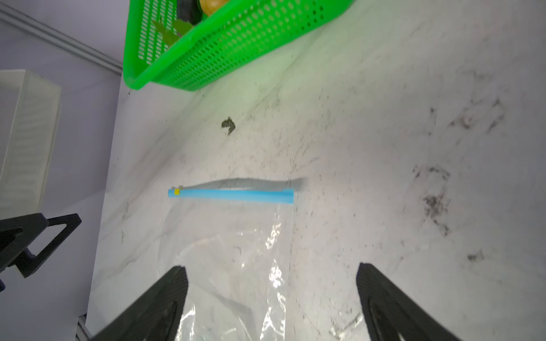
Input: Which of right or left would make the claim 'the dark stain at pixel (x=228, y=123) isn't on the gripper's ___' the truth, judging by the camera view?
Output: right
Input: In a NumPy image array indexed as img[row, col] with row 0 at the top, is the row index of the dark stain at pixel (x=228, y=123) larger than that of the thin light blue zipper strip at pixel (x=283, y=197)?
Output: no
